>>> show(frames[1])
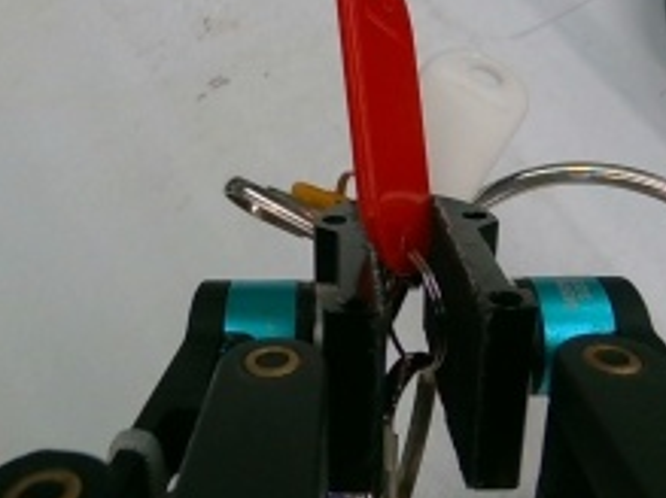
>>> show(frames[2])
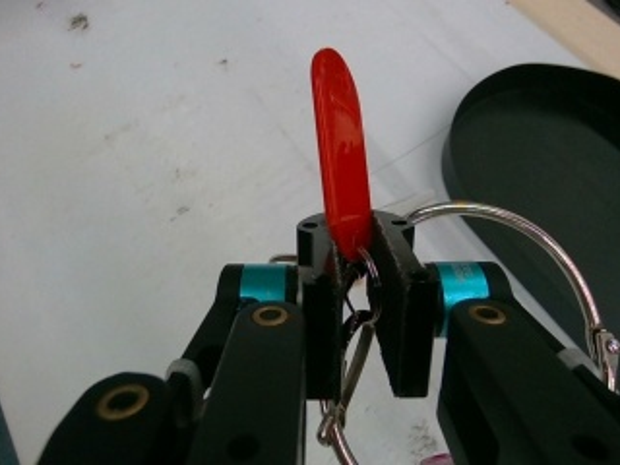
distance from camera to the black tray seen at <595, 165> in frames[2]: 12.4in
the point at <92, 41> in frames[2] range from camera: 15.4in
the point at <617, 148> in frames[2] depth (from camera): 12.6in
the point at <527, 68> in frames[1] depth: 11.0in
